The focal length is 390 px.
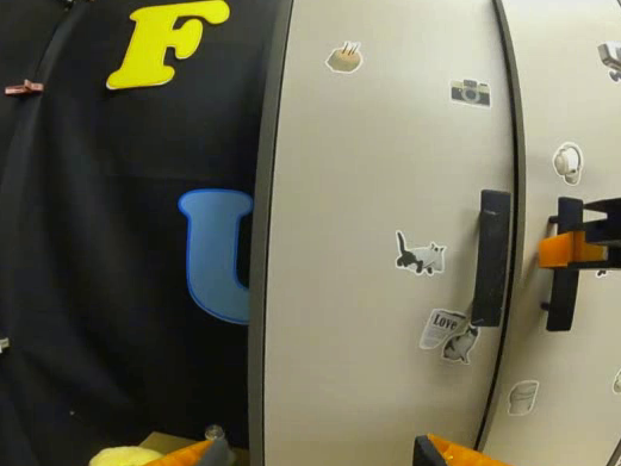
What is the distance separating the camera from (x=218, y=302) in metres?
0.774

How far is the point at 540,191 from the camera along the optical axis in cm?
35.9

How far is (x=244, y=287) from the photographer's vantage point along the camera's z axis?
76.9 cm

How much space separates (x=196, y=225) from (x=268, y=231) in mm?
439

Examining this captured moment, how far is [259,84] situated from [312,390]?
709 mm

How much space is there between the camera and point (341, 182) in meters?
0.381

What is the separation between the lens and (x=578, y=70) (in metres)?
0.352

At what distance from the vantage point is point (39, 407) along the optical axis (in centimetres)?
74.4

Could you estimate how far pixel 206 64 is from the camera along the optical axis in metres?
0.787

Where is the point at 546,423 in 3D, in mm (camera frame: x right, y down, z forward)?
(296, 263, 352)

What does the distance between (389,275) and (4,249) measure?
0.890 metres

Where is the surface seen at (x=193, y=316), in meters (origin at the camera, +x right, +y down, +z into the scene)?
(-0.256, 0.203, 0.785)

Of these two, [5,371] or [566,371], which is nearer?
[566,371]

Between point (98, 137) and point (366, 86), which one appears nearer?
point (366, 86)

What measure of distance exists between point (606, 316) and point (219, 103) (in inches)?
32.67

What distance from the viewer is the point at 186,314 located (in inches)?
30.93

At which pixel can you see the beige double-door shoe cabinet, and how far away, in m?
[379, 190], 0.378 m

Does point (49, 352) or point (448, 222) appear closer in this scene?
point (448, 222)

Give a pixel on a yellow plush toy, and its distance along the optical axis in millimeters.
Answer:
(119, 461), 496 millimeters
